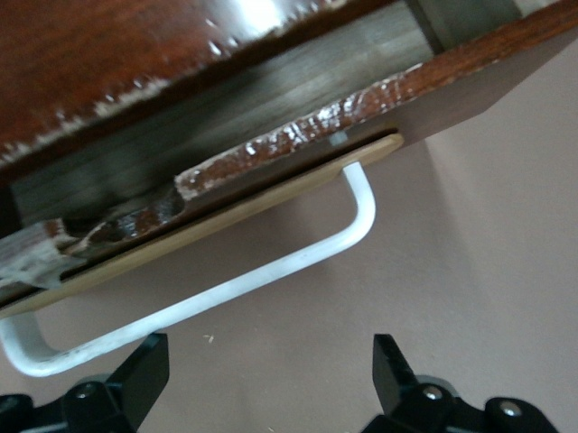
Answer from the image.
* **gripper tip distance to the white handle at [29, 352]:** 99 mm
